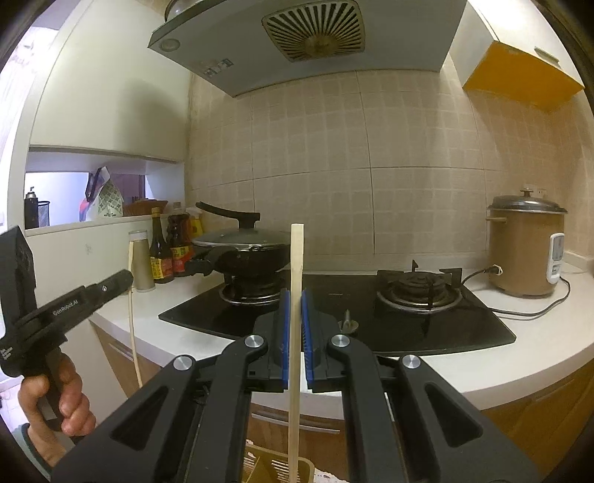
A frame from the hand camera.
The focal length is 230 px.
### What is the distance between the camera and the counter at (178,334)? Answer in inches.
14.9 inches

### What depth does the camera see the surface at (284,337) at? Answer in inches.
3.2 inches

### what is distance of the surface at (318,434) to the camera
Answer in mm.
254 millimetres

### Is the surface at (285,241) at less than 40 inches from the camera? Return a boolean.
True

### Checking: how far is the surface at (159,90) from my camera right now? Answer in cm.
72.1 centimetres

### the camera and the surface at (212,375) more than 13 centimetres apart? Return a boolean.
False

